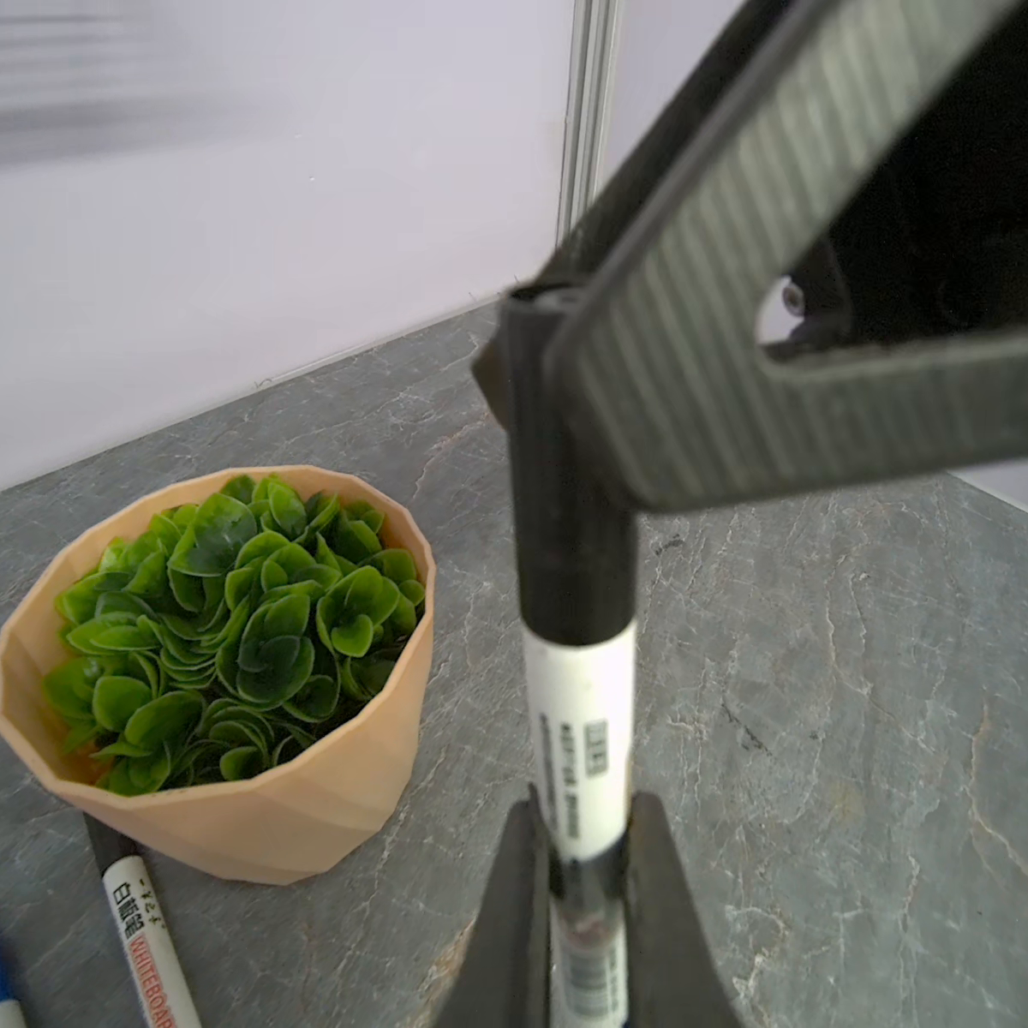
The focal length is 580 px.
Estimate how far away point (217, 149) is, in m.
0.421
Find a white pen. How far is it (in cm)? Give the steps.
Location: (580, 703)
Opposite edges: (525, 660), (634, 652)
Size in pixels = √((634 − 525)² + (660 − 652)²) = 109 px
Physical size ≈ 1.3 cm
Distance from the camera = focal length × physical size ÷ size in pixels = 580 × 1.3 ÷ 109 = 6.9 cm
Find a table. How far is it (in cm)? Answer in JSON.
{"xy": [941, 712], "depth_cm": 35.0}
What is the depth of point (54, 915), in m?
0.235
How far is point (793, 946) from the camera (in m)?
0.257
